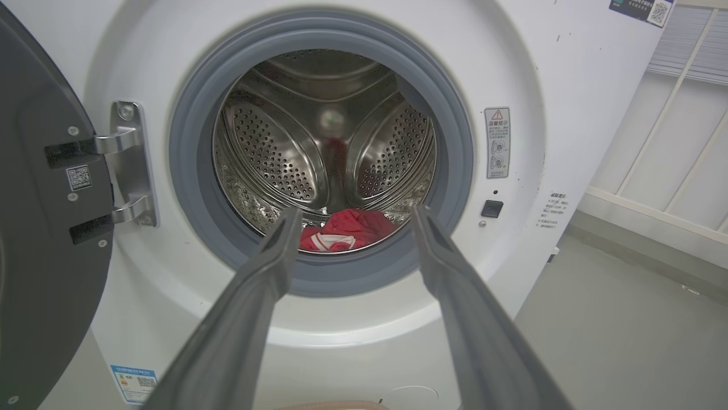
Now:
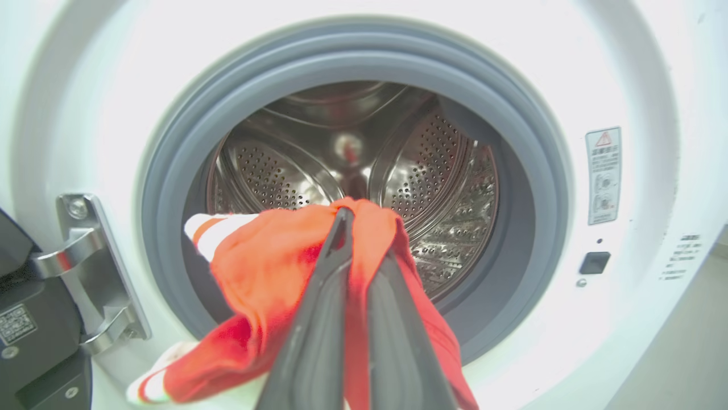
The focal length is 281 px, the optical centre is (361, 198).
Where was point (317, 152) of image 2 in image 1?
[304, 121]
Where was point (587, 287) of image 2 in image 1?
[486, 228]
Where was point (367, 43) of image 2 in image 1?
[341, 26]
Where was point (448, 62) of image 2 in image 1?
[392, 46]
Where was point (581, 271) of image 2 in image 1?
[482, 214]
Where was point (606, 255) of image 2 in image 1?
[500, 204]
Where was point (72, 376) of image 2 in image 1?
[104, 232]
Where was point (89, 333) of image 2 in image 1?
[116, 207]
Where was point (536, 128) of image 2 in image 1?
[449, 100]
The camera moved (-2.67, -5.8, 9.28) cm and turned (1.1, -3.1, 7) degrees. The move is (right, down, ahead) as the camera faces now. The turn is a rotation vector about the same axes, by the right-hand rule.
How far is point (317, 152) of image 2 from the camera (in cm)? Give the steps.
Match in image 1: (304, 121)
Lens distortion: small
With the camera's turn undone = (304, 121) rotated by (-1.1, 3.1, -7) degrees = (311, 134)
Shift in y = 134 - 152 = -18 px
Pixels from centre = 134 - 198 = -64 px
Depth = (focal length * move down - pixels from centre * move ahead) / shift = (281 * (-5.8) - (-64) * 9.28) / (-18) = (-1629.8 - (-593.92)) / (-18) = -1035.88 / (-18) = 57.5 cm
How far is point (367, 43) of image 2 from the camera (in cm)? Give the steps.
Match in image 1: (341, 26)
Lens distortion: small
With the camera's turn undone = (341, 26) rotated by (-1.1, 3.1, -7) degrees = (336, 37)
Shift in x = 336 - 367 = -31 px
Pixels from centre = 336 - 361 = -25 px
Depth = (focal length * move right - pixels from centre * move ahead) / shift = (281 * (-2.67) - (-25) * 9.28) / (-31) = (-750.27 - (-232)) / (-31) = -518.27 / (-31) = 16.7 cm
